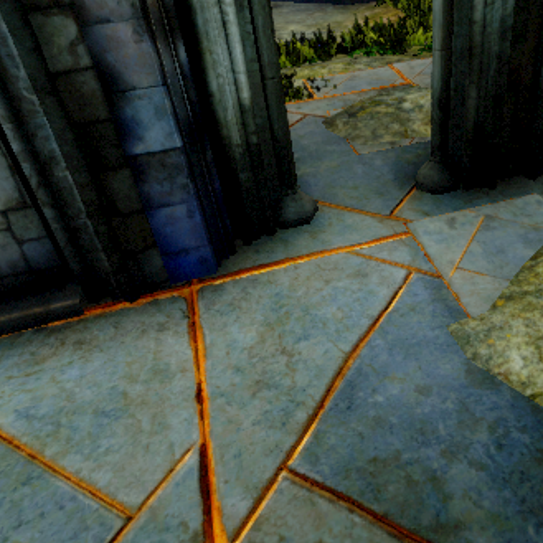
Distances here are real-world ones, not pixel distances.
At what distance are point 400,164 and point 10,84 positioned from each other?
2764 mm

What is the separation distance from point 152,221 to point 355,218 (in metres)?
1.38

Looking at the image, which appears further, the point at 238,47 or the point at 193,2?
the point at 238,47

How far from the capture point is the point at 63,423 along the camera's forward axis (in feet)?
9.16

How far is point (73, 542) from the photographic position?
2321 mm

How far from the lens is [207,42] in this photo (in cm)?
283

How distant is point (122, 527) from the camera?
2324 millimetres

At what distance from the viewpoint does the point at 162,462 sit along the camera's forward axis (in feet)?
8.24

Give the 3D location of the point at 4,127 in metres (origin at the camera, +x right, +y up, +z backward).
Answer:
(-1.25, 0.71, -2.75)

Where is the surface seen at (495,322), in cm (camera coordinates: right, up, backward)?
(121, -27, -270)

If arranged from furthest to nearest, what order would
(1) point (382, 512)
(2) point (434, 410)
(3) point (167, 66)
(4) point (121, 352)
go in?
(4) point (121, 352) → (3) point (167, 66) → (2) point (434, 410) → (1) point (382, 512)

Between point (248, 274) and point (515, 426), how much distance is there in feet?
5.95

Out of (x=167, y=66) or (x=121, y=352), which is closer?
(x=167, y=66)

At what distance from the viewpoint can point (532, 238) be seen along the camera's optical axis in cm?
321

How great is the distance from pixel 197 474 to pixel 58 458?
66 cm

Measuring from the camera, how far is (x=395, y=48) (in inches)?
279

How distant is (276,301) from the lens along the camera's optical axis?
3.19 m

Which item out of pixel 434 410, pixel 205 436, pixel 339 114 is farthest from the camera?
pixel 339 114

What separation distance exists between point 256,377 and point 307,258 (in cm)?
97

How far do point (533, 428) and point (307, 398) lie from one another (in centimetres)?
105

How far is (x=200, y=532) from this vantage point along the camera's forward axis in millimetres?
2234

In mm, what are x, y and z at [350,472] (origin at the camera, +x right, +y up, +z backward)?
(352, -840, -2277)

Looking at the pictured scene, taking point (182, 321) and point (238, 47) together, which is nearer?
point (238, 47)
